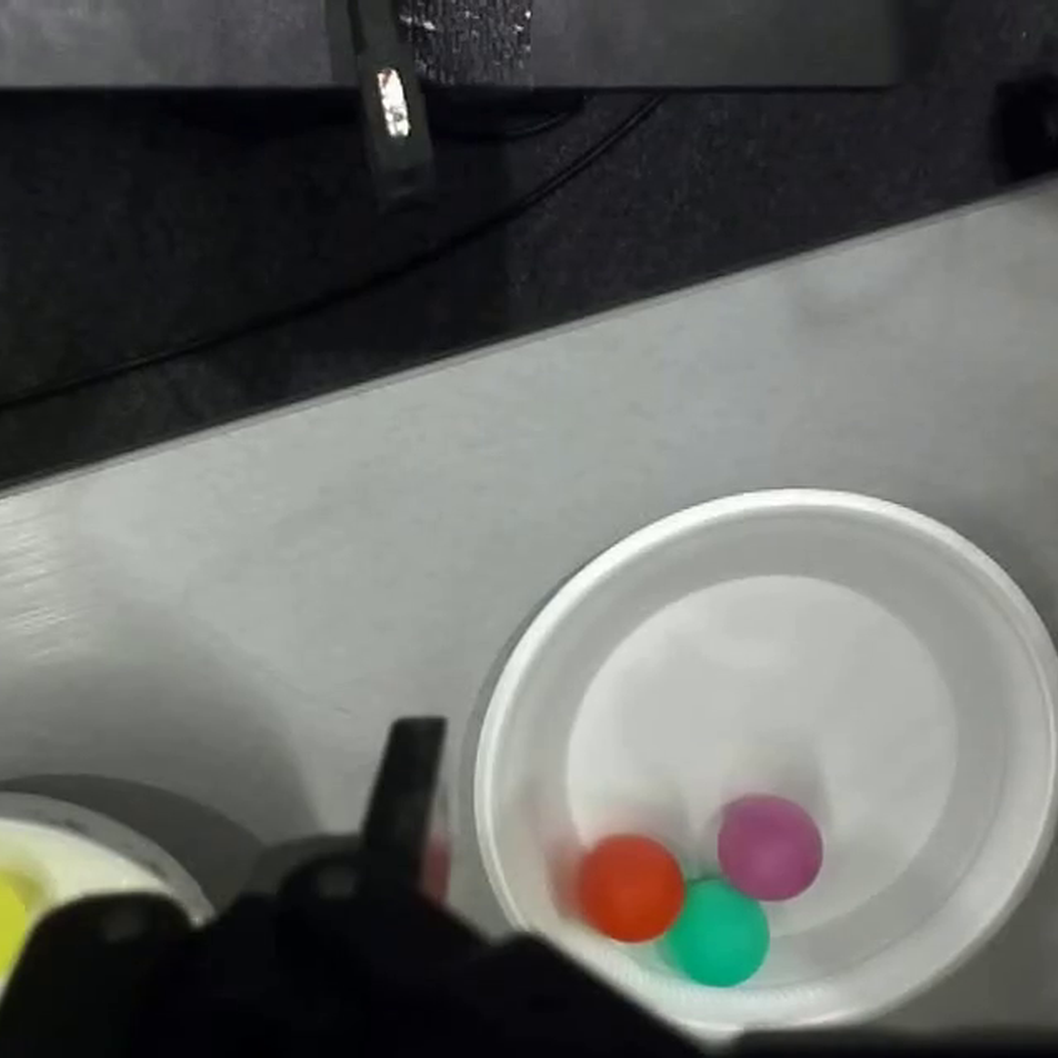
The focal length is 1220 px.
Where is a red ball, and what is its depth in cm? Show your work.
Pixel: (631, 885)
Endpoints: (571, 889), (686, 889)
Apparent size = 686 − 571 = 115 px
Real size ≈ 4.3 cm
Distance from the camera = focal length × real size / apparent size = 1220 × 4.3 / 115 = 45.6 cm
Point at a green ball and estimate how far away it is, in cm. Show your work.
Pixel: (719, 932)
Endpoints: (695, 983), (741, 895)
Apparent size = √((741 − 695)² + (983 − 895)²) = 99 px
Real size ≈ 3.7 cm
Distance from the camera = focal length × real size / apparent size = 1220 × 3.7 / 99 = 45.6 cm
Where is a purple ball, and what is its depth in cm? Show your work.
Pixel: (772, 849)
Endpoints: (770, 795), (770, 902)
Apparent size = 902 − 795 = 107 px
Real size ≈ 3.9 cm
Distance from the camera = focal length × real size / apparent size = 1220 × 3.9 / 107 = 44.5 cm
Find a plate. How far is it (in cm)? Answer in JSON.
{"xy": [764, 666], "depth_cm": 46.2}
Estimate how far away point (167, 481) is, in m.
0.425
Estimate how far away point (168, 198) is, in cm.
118.1
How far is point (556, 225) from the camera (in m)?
1.227
